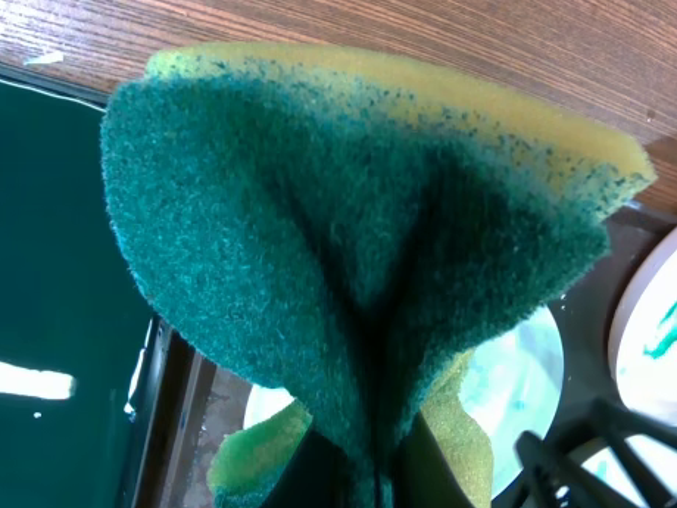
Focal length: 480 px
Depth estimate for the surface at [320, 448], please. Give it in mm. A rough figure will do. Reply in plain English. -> Along the camera's viewing axis, the surface at [320, 448] is 70 millimeters out.
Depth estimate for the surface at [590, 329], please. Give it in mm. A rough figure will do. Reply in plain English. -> Along the camera's viewing axis, the surface at [590, 329] is 294 millimeters out.
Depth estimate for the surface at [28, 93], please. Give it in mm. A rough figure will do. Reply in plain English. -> Along the camera's viewing axis, the surface at [28, 93] is 189 millimeters out.
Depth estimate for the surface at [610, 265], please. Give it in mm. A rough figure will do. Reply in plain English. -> Along the camera's viewing axis, the surface at [610, 265] is 280 millimeters out.
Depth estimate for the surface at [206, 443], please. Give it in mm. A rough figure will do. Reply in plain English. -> Along the camera's viewing axis, the surface at [206, 443] is 257 millimeters out.
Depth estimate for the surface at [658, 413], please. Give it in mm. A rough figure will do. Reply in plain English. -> Along the camera's viewing axis, the surface at [658, 413] is 315 millimeters out.
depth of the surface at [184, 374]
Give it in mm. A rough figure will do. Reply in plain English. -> Looking through the camera, the surface at [184, 374] is about 241 millimeters away.
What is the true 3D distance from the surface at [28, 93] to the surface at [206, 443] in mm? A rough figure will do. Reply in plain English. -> The distance of the surface at [28, 93] from the surface at [206, 443] is about 182 millimeters.
